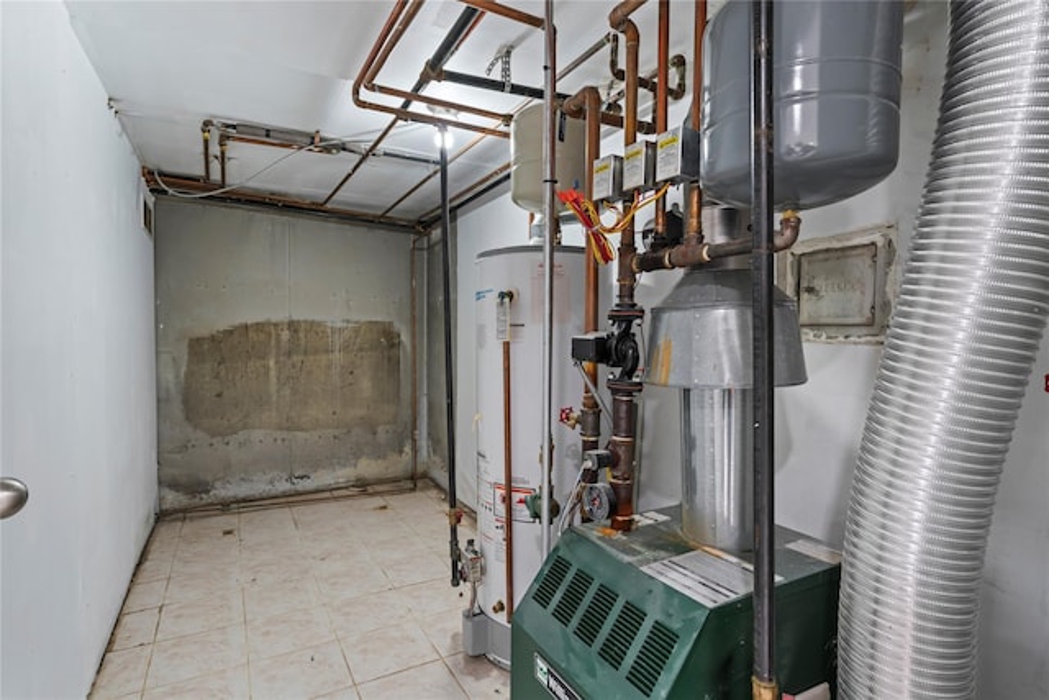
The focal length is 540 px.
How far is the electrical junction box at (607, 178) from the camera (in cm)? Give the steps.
Opposite edges: (608, 155), (607, 201)
True size ≈ 12.4 cm
Size in the image = √((608 - 607)² + (201 - 155)²) = 46 px
Distance from the camera = focal length × true size / size in the image = 540 × 12.4 / 46 = 145.6 cm
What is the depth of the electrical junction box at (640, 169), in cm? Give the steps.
Opposite edges: (642, 140), (641, 192)
True size ≈ 13.0 cm
Size in the image = √((642 - 641)² + (192 - 140)²) = 52 px
Distance from the camera = focal length × true size / size in the image = 540 × 13.0 / 52 = 135.0 cm
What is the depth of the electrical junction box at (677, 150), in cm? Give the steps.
Opposite edges: (682, 124), (682, 182)
True size ≈ 12.8 cm
Size in the image = 182 - 124 = 58 px
Distance from the camera = focal length × true size / size in the image = 540 × 12.8 / 58 = 119.2 cm
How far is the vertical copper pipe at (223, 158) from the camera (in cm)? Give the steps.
Opposite edges: (222, 135), (222, 187)
True size ≈ 32.7 cm
Size in the image = 187 - 135 = 52 px
Distance from the camera = focal length × true size / size in the image = 540 × 32.7 / 52 = 339.6 cm
